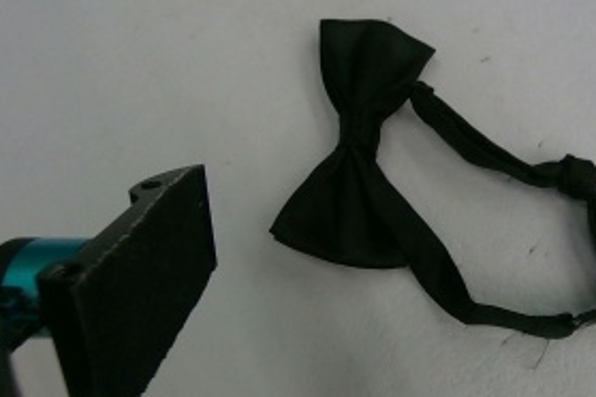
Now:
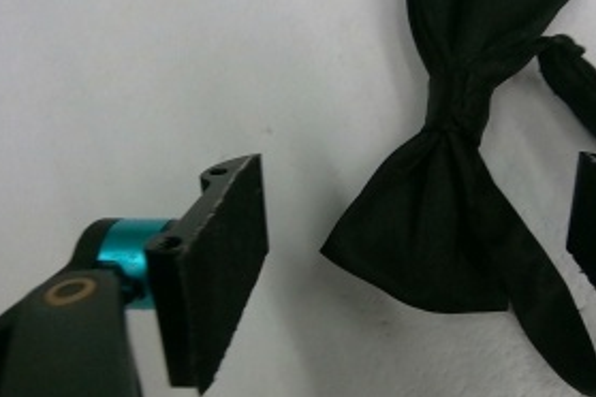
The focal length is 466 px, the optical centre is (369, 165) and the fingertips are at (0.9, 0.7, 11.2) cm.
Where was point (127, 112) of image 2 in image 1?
[118, 157]
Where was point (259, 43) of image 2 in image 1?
[219, 104]
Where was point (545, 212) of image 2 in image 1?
[427, 199]
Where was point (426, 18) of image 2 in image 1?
[334, 80]
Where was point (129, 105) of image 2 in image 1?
[120, 152]
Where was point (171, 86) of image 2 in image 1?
[154, 137]
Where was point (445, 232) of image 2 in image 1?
[356, 213]
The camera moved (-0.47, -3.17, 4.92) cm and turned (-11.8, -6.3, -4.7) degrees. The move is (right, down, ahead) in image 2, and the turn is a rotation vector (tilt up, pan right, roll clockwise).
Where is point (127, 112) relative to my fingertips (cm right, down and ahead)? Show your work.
Match in image 1: (118, 157)
Lens distortion: small
With the camera's turn undone = (118, 157) rotated by (11.8, 6.3, 4.7) degrees = (180, 44)
Disparity in y = 44 − 112 = -68 px
Pixels from centre = 44 − 165 = -121 px
Depth = (focal length × move down − pixels from centre × move ahead) / disparity = (466 × (-3.17) − (-121) × 4.92) / (-68) = (-1477.22 − (-595.32)) / (-68) = -881.9 / (-68) = 13.0 cm
Right of the camera = (x − centre x) × depth / focal length = (127 − 369) × 13.0 / 466 = -6.8 cm
Down from the camera = (y − centre y) × depth / focal length = (112 − 165) × 13.0 / 466 = -1.5 cm
Offset = (right, down, depth) − fingertips = (-6.8, -1.5, 13.0) − (0.9, 0.7, 11.2) = (-7.7, -2.2, 1.8) cm
If I closed now, would that point be between the fingertips? no
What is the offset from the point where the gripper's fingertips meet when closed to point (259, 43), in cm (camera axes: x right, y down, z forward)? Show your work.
Match in image 1: (219, 104)
Lens distortion: small
With the camera's turn undone = (219, 104) rotated by (11.8, 6.3, 4.7) degrees = (277, -5)
Disparity in y = -5 − 43 = -48 px
Pixels from centre = -5 − 165 = -170 px
Depth = (focal length × move down − pixels from centre × move ahead) / disparity = (466 × (-3.17) − (-170) × 4.92) / (-48) = (-1477.22 − (-836.4)) / (-48) = -640.82 / (-48) = 13.4 cm
Right of the camera = (x − centre x) × depth / focal length = (259 − 369) × 13.4 / 466 = -3.2 cm
Down from the camera = (y − centre y) × depth / focal length = (43 − 165) × 13.4 / 466 = -3.5 cm
Offset = (right, down, depth) − fingertips = (-3.2, -3.5, 13.4) − (0.9, 0.7, 11.2) = (-4.1, -4.2, 2.2) cm
If I closed now, would that point be between the fingertips? no
